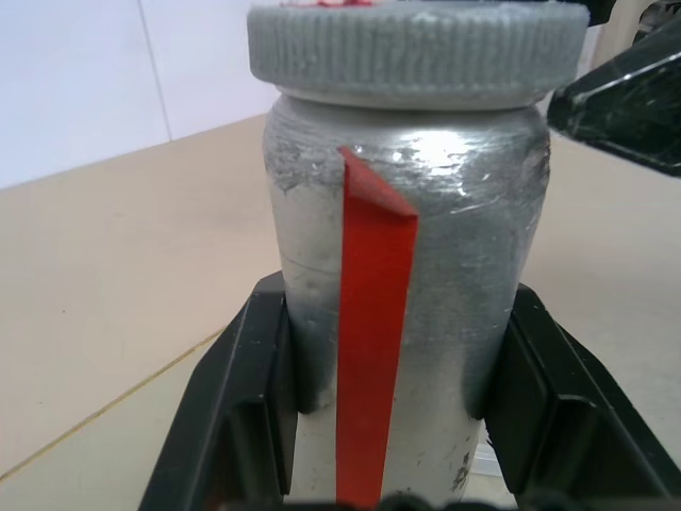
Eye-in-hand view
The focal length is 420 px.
Can you measure the surface at (x=520, y=88) to the jar at pixel (x=403, y=299)?
Around 3.1 cm
I want to know how far the surface at (x=494, y=395) is from the surface at (x=424, y=382).
Around 1.8 cm
Depth estimate for the jar at pixel (x=403, y=299), please.
Around 5.9 cm
